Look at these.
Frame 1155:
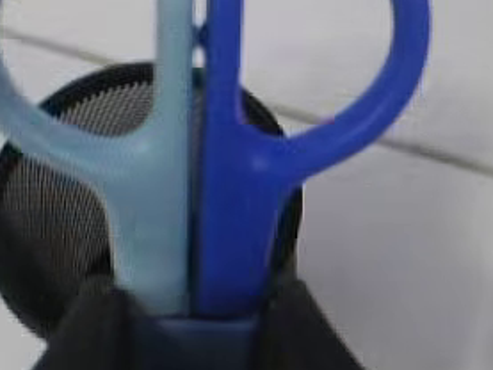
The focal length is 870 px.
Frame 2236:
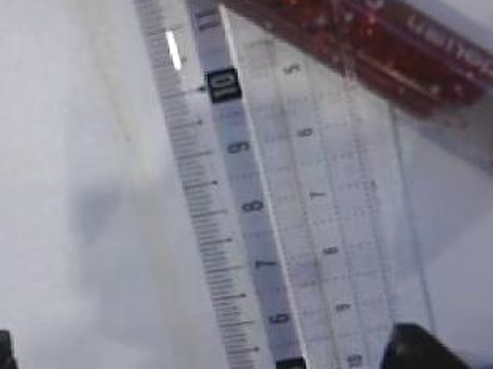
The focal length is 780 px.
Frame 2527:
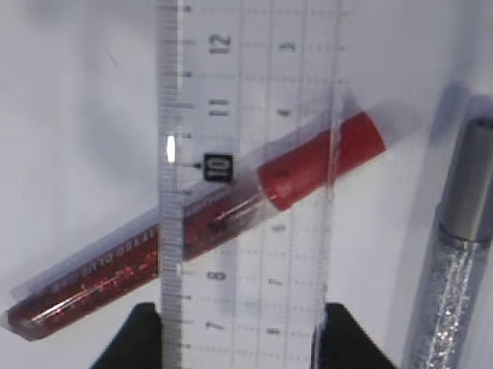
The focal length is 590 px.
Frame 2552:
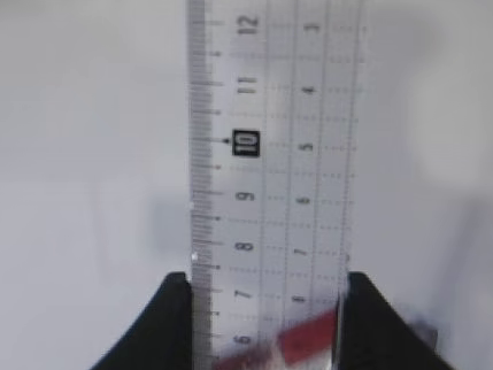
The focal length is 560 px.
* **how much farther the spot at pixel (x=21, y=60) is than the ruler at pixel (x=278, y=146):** 17 centimetres.
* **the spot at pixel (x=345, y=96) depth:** 11 centimetres.
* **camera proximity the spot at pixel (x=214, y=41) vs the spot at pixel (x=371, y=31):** The spot at pixel (x=214, y=41).
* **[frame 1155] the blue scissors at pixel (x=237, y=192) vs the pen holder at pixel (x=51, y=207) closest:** The blue scissors.
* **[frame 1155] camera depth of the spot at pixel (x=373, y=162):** 34 centimetres.
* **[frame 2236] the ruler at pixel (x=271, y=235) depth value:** 13 centimetres.
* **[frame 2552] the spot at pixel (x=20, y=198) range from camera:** 26 centimetres.
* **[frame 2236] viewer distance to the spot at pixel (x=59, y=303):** 15 centimetres.
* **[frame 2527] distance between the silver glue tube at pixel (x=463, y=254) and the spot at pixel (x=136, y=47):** 10 centimetres.
